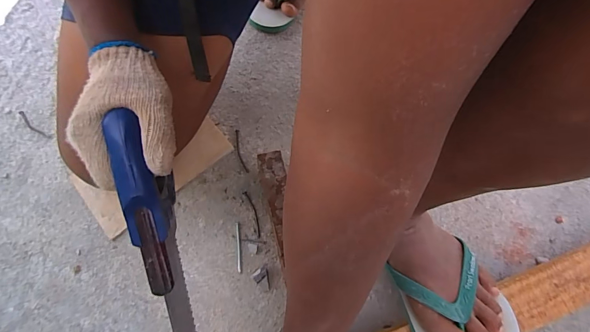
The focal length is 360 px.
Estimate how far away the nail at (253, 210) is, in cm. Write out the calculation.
Edges: (245, 191), (260, 237)
True size: about 7.4 cm
Size in pixels = sqrt((260 - 245)^2 + (237 - 191)^2) = 48 px
Depth = focal length * true size / size in pixels = 360 * 7.4 / 48 = 55.5 cm
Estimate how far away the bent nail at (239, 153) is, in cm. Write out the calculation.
Edges: (235, 129), (246, 172)
True size: about 7.3 cm
Size in pixels = sqrt((246 - 235)^2 + (172 - 129)^2) = 44 px
Depth = focal length * true size / size in pixels = 360 * 7.3 / 44 = 59.7 cm
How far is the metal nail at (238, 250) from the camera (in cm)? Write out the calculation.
Edges: (238, 222), (239, 273)
True size: about 7.6 cm
Size in pixels = sqrt((239 - 238)^2 + (273 - 222)^2) = 51 px
Depth = focal length * true size / size in pixels = 360 * 7.6 / 51 = 53.6 cm
